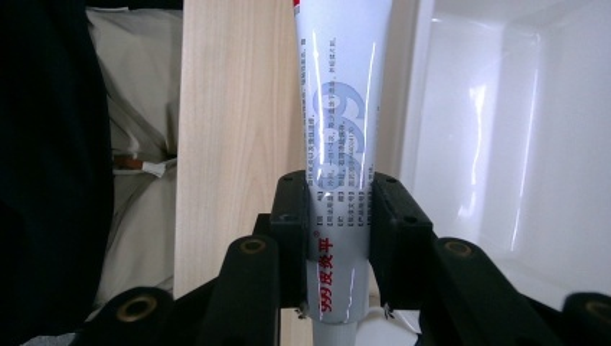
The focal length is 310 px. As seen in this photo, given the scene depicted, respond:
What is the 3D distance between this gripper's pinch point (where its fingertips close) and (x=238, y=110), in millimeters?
186

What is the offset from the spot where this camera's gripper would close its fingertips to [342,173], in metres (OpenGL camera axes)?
(0.002, 0.008, 0.022)

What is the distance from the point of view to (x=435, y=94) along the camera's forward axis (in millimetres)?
287

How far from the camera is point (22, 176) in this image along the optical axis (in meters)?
0.26

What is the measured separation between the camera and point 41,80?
0.27m

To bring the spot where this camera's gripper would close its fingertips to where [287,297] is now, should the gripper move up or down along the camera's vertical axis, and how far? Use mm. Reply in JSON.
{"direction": "down", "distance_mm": 23}

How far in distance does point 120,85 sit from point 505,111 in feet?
1.28

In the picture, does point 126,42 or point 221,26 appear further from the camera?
point 126,42

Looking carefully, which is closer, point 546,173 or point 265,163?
point 265,163

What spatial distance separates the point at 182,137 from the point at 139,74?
0.12 meters

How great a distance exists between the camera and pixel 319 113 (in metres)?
0.09

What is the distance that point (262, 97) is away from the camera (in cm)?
27.5

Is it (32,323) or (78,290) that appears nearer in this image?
(32,323)

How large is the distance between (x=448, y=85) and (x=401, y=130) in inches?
2.49

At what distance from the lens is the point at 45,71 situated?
276 mm

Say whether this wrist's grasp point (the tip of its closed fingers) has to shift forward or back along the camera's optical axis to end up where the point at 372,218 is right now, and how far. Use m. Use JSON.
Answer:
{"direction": "back", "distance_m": 0.018}

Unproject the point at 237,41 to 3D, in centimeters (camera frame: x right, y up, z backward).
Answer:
(-5.8, 11.6, -27.1)

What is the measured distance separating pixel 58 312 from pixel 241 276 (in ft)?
1.25

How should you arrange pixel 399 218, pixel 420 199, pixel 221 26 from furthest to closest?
pixel 420 199 > pixel 221 26 > pixel 399 218

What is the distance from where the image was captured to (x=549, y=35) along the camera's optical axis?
0.961 feet

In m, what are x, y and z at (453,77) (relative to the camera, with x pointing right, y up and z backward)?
(0.138, 0.089, -0.287)

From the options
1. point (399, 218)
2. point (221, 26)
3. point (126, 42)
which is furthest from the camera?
point (126, 42)

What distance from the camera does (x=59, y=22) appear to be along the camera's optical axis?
0.964 feet

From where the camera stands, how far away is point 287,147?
279mm

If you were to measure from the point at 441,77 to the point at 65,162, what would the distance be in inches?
13.90

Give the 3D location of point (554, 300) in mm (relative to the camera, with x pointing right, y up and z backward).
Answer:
(247, -125, -306)

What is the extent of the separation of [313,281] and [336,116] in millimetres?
50
